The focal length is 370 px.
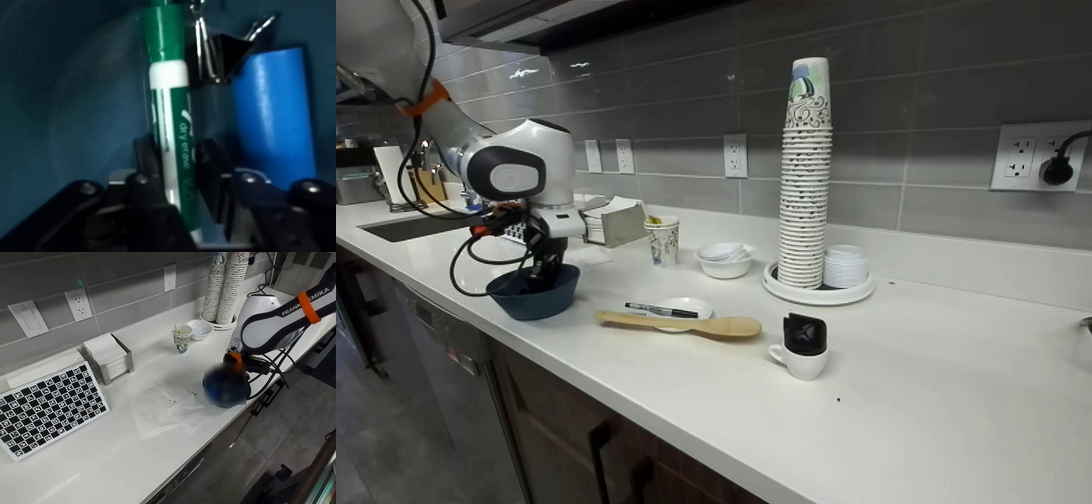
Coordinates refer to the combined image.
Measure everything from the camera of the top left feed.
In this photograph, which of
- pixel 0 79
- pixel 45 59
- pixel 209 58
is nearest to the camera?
pixel 0 79

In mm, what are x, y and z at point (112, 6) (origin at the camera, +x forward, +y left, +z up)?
(151, 23, 50)

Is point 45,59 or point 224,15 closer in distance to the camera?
point 45,59

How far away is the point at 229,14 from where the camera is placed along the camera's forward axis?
16.6cm

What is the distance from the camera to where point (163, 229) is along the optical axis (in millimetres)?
95

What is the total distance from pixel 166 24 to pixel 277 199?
0.08 meters

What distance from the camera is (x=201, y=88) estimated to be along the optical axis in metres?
0.17

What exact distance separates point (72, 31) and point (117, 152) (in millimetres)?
61

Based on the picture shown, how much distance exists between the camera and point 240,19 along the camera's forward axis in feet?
0.55

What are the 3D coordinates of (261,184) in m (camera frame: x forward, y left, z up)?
(0.130, -0.030, -0.020)

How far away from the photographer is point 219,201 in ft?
0.47

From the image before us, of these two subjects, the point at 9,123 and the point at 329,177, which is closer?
the point at 9,123

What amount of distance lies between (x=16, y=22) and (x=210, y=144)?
0.09 m

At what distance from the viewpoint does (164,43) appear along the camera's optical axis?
158 millimetres

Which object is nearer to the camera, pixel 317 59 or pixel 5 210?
pixel 5 210

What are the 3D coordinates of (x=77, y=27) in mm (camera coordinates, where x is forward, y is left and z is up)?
(148, 37, 41)

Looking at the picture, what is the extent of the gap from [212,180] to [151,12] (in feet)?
0.24

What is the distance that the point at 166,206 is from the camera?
10.5 cm

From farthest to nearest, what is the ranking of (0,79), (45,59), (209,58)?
(209,58)
(45,59)
(0,79)

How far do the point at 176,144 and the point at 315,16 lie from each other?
75 mm

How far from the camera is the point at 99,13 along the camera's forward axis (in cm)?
15.1

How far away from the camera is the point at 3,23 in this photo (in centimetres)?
11.0

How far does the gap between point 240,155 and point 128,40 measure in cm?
7.4
